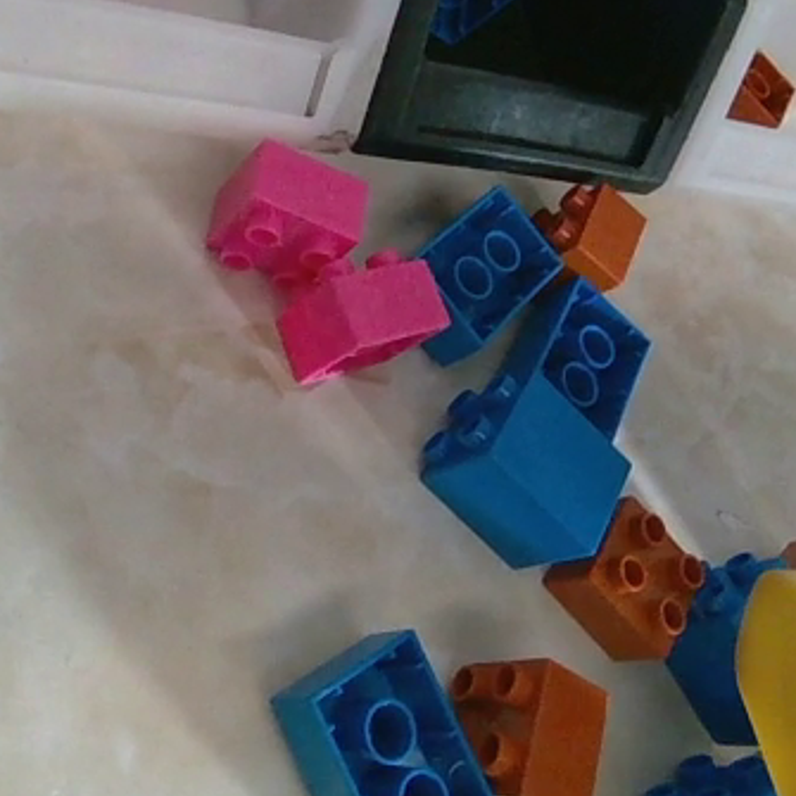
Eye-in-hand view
If the arm swaps the places of the orange lego at (628, 597) and the blue lego at (386, 763), which way does the blue lego at (386, 763) travel in the image, left or right? Answer: right
If the arm was aimed at the blue lego at (386, 763) but stopped at the orange lego at (628, 597), on which side of its target did it miss, right or left? Answer: right
